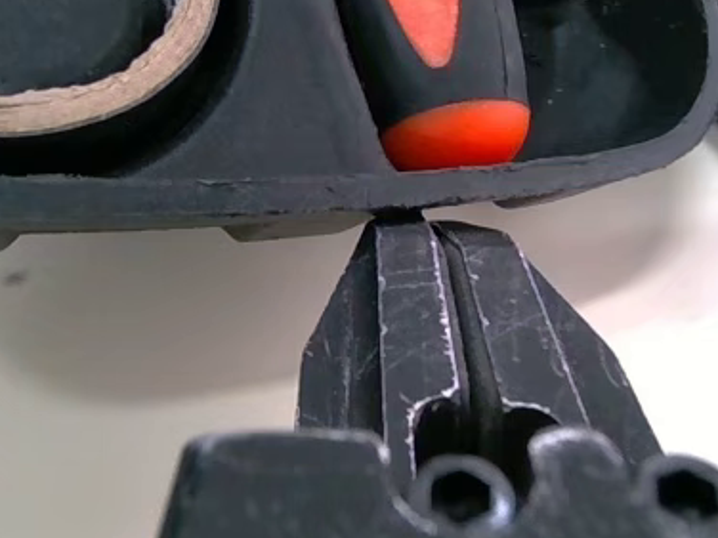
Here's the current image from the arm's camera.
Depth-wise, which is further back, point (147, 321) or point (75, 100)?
point (147, 321)
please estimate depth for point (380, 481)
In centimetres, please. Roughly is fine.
5
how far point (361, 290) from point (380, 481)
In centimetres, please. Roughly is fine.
3
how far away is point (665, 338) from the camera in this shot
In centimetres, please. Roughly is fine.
14
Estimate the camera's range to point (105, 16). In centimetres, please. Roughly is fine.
9
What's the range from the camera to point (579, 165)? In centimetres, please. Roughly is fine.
10
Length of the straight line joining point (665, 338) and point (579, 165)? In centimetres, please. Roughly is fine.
5
